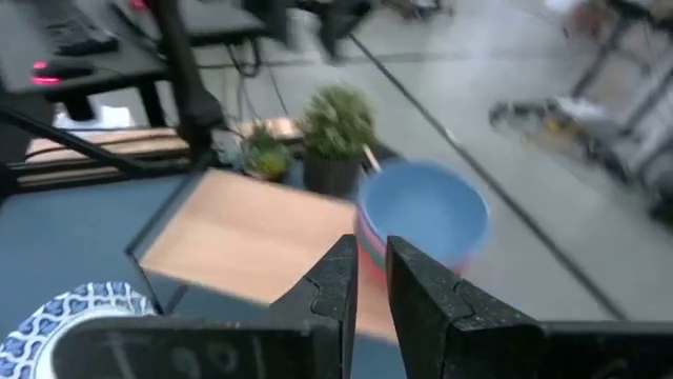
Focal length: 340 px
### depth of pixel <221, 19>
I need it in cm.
97.4

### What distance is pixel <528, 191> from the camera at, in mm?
2163

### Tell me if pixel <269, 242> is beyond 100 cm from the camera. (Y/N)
N.

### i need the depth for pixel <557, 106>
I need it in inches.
108.6

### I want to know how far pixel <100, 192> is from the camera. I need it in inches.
28.1

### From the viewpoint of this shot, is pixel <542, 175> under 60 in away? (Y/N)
N.

